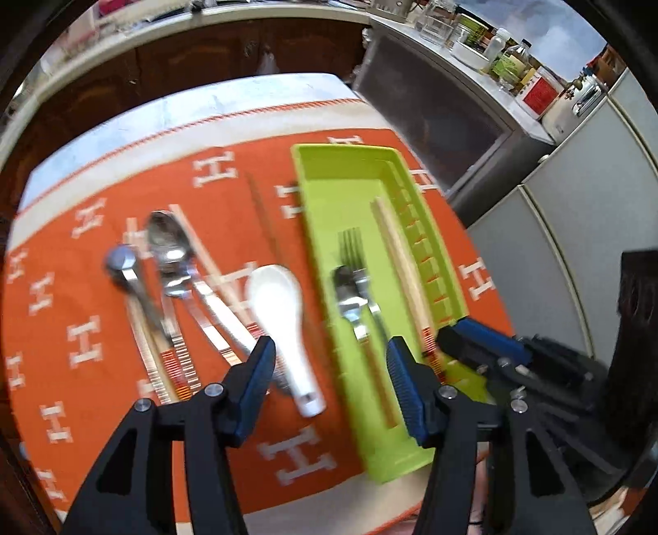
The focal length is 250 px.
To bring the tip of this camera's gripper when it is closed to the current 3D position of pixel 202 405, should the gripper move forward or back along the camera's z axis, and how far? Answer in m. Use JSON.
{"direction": "back", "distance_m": 0.065}

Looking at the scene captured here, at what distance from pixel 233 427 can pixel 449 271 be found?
20.0 centimetres

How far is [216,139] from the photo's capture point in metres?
0.260

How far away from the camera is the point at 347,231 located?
0.246 m

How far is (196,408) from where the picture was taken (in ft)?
0.210

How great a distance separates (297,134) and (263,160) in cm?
6.7

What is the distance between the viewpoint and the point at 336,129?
0.306 metres

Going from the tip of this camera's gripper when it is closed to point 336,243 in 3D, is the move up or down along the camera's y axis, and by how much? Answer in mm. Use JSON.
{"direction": "up", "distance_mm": 67}

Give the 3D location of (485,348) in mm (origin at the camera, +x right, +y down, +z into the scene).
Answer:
(88, 39, 118)

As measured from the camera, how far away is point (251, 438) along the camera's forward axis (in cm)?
16.5

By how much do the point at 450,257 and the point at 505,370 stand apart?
191 mm

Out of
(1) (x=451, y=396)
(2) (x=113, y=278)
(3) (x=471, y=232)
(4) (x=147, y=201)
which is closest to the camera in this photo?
(1) (x=451, y=396)

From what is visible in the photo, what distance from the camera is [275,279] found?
204mm

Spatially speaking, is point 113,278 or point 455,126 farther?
point 455,126

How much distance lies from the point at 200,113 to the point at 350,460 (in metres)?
0.460

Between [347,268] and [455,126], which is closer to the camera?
[347,268]

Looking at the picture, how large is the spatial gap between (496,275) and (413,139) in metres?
0.438

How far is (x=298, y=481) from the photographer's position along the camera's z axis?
0.158 m

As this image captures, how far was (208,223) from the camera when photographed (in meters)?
0.220

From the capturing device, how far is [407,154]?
319 mm

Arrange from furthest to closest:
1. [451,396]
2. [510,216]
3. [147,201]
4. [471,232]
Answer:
[471,232]
[510,216]
[147,201]
[451,396]

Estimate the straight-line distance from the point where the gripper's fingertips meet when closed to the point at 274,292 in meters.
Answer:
0.086

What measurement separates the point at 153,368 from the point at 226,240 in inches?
5.24

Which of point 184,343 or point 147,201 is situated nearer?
point 184,343

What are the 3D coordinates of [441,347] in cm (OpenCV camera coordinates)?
(7.0, 4.3, 14.0)

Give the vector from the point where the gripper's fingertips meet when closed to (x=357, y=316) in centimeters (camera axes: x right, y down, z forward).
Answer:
(2.5, -0.2, 8.2)

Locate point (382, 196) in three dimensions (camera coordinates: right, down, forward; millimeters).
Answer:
(62, -92, 272)
